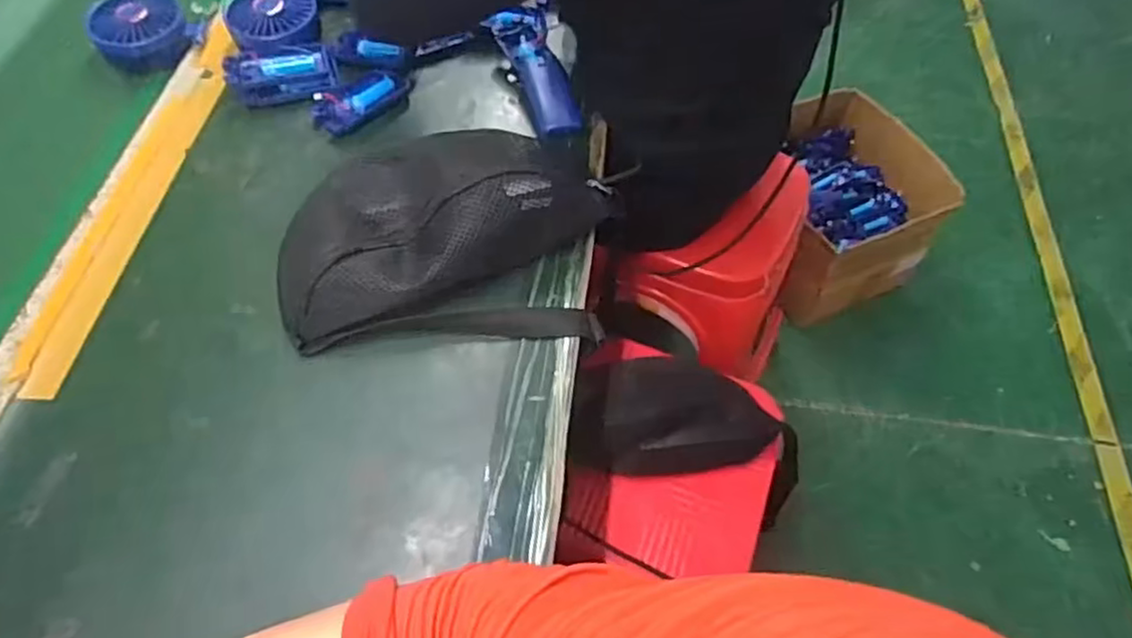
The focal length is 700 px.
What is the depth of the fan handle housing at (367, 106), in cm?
68.3
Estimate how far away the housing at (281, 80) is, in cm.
68.7
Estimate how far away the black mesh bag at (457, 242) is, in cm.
57.2
